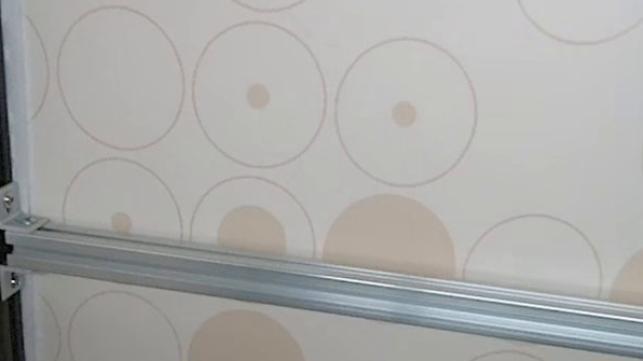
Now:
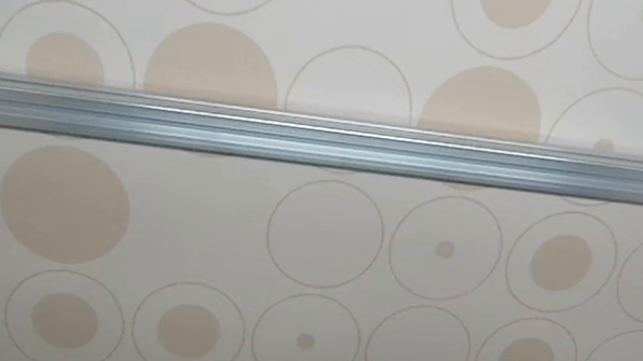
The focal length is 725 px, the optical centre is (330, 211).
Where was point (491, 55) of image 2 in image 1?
out of view
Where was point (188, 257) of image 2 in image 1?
out of view
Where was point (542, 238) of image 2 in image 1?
out of view
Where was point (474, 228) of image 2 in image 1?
out of view
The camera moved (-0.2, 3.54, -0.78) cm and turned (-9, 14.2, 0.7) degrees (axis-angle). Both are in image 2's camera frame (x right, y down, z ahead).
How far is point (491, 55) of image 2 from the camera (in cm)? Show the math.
Match in image 1: out of view, so can't triangulate
Depth ≈ 57.8 cm
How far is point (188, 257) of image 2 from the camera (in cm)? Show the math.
Match in image 1: out of view, so can't triangulate
Depth ≈ 64.2 cm
